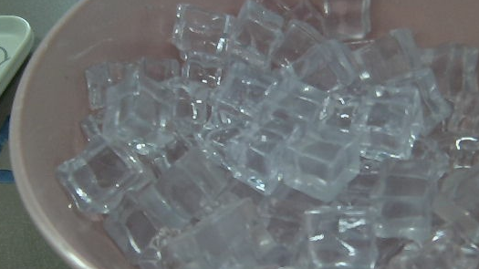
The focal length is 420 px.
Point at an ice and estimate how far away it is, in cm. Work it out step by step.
Position in the image: (347, 5)
Edges: (324, 12), (369, 12)
Apparent span = 369 - 324 = 45 px
True span: about 2.4 cm
Depth = focal length * true span / apparent span = 420 * 2.4 / 45 = 22.4 cm
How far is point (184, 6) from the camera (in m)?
0.201
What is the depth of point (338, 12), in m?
0.223
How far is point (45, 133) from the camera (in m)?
0.154
